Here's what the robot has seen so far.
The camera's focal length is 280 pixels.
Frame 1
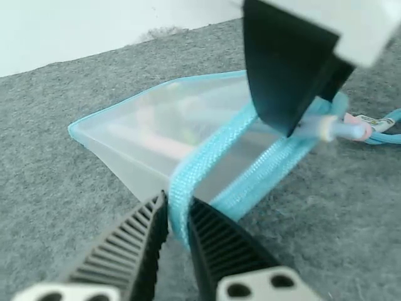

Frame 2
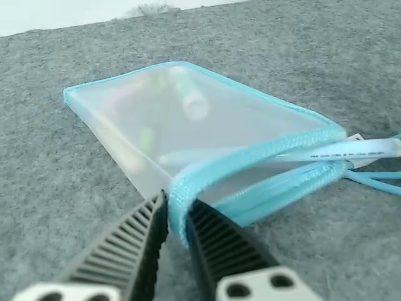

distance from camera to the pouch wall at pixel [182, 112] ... 0.26 metres
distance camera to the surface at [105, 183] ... 0.22 metres
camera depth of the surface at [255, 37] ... 0.36 metres
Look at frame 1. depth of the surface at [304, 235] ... 0.19 metres
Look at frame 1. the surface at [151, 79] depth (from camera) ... 0.35 metres
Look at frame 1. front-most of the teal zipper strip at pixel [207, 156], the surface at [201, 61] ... The teal zipper strip at pixel [207, 156]
